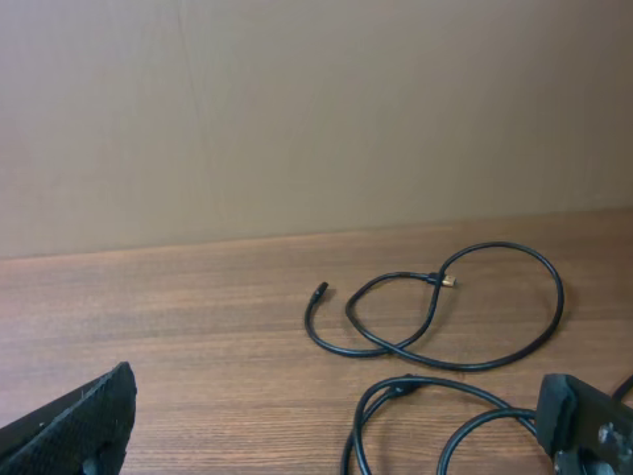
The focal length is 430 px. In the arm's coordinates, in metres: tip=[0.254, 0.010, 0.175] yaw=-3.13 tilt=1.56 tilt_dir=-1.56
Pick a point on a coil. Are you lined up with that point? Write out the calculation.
Coil: at (445, 384)
Spot straight below the gripper: below the image
Error right in the image ~ 0.063 m
Error up in the image ~ 0.187 m
Image right, in the arm's axes = (cos(yaw), sin(yaw)) = (cos(-3.13), sin(-3.13)) = (-1.000, -0.012)
Image up, in the arm's axes = (-sin(yaw), cos(yaw)) = (0.012, -1.000)
Move = error right * image right + error up * image up = 0.063 * (-1.000, -0.012) + 0.187 * (0.012, -1.000) = (-0.061, -0.188) m
Target = tip + move = (0.254, 0.010) + (-0.061, -0.188) = (0.193, -0.178) m
Distance to move = sqrt((-0.061)**2 + (-0.188)**2) = 0.198 m
Lined up (within 0.02 m)? 0.198 >= 0.02, so no
